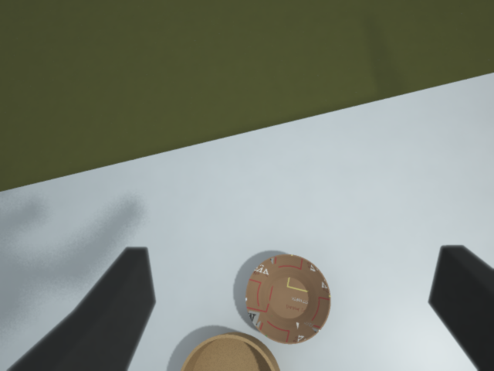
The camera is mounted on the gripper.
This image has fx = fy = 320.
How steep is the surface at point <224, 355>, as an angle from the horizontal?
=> 0°.
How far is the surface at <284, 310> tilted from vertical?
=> 90°.
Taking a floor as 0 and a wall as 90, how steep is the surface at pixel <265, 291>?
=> 48°.
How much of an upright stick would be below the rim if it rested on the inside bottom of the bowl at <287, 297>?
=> 3.1 cm.
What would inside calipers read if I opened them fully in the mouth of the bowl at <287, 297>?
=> 10.7 cm.
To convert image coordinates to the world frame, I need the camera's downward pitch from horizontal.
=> 67°.
